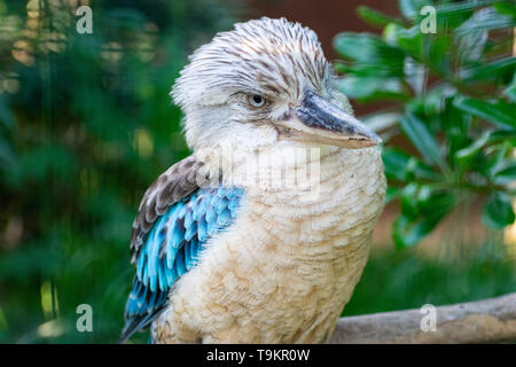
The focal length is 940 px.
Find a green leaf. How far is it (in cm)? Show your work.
Pixel: (369, 55)
Edges: (334, 40), (403, 69)
Apparent size = sqrt((403 - 334)^2 + (69 - 40)^2) = 75 px
Actual size ≈ 6.5 cm
Distance = focal length * actual size / apparent size = 940 * 6.5 / 75 = 81.5 cm
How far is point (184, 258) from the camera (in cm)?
75.5
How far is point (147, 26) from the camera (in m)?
0.977
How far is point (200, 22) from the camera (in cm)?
99.2
